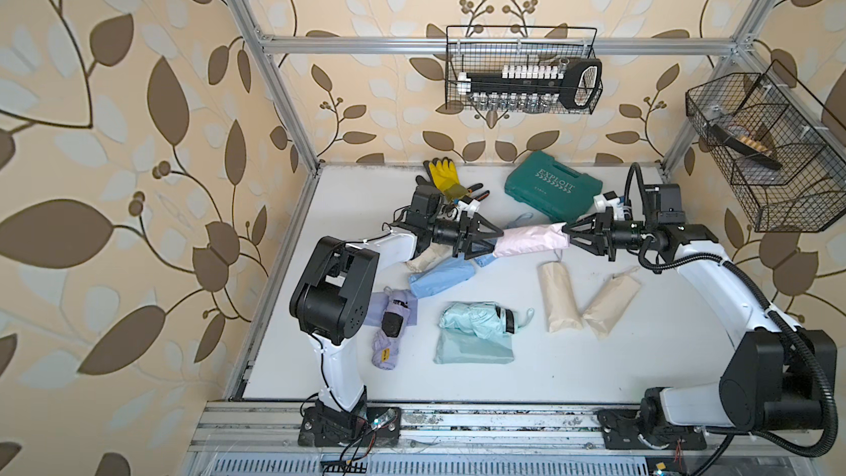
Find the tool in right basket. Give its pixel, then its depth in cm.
(744, 146), 75.4 cm
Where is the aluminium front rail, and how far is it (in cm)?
(214, 427), 76.8 cm
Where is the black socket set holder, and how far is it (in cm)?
(573, 83), 85.3 cm
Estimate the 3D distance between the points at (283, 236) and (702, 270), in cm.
105.5
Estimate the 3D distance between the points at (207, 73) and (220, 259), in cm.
39.9
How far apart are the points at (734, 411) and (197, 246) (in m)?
0.932
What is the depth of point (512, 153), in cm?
123.6
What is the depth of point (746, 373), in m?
0.439
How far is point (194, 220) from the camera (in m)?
0.746
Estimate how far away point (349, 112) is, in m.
1.110
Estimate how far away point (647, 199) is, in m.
0.695
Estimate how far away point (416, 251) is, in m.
0.738
